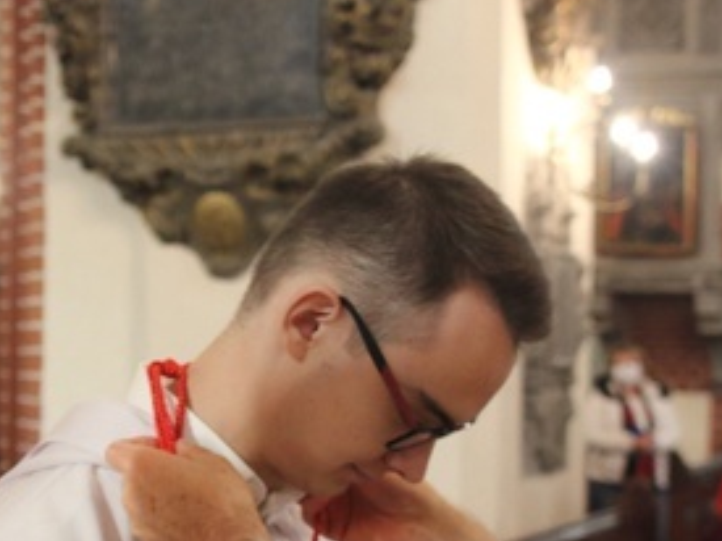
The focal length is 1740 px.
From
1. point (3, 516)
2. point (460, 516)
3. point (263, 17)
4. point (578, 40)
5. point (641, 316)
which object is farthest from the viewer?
point (641, 316)

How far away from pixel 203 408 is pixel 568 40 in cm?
514

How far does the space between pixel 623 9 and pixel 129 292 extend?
27.2 feet

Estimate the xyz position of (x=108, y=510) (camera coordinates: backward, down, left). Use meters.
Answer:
(-2.18, 0.31, 0.32)

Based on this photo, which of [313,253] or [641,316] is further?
[641,316]

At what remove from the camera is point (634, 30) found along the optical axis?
14.0 meters

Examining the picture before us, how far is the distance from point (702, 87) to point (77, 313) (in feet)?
26.9

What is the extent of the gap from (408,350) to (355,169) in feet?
0.98

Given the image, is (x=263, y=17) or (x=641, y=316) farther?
(x=641, y=316)

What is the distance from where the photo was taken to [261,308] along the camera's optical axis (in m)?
2.38

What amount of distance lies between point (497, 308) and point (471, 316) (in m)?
0.06

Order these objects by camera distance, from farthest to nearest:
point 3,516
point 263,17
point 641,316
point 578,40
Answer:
point 641,316
point 578,40
point 263,17
point 3,516

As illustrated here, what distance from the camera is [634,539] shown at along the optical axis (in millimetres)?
7231

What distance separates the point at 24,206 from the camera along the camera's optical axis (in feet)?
22.5

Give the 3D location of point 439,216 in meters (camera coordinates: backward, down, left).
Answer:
(-2.34, -0.07, -0.10)

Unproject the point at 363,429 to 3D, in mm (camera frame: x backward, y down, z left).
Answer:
(-2332, 214, -4)

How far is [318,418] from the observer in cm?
232

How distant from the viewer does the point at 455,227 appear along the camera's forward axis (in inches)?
91.9

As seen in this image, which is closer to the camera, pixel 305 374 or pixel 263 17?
pixel 305 374

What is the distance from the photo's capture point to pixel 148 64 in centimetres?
647

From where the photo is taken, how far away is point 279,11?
634cm

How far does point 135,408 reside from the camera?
2369mm

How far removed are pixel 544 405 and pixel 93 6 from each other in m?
2.41
